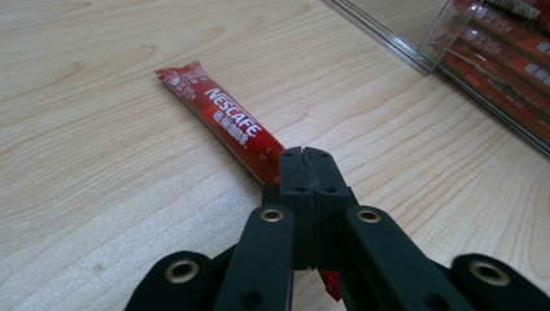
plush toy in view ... N
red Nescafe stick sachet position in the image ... <227, 127>
